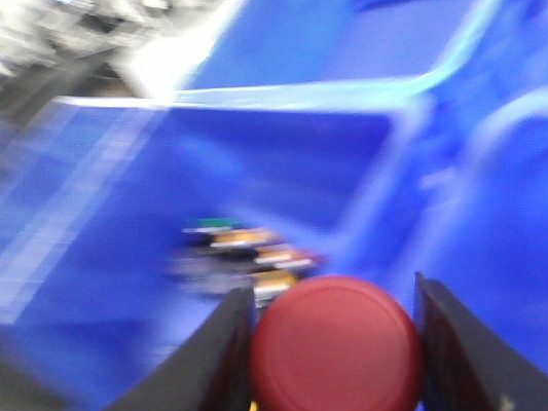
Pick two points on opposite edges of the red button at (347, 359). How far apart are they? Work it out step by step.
Real size ≈ 3.5 cm
Opposite edges: (250, 359), (422, 359)
Size in pixels = 422 - 250 = 172 px
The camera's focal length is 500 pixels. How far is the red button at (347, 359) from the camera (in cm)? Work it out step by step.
Depth = focal length · real size / size in pixels = 500 · 3.5 / 172 = 10.2 cm
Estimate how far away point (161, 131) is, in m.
0.63
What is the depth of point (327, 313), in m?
0.11
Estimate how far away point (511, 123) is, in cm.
25.4
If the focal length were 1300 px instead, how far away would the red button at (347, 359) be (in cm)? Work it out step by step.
Depth = focal length · real size / size in pixels = 1300 · 3.5 / 172 = 26.5 cm
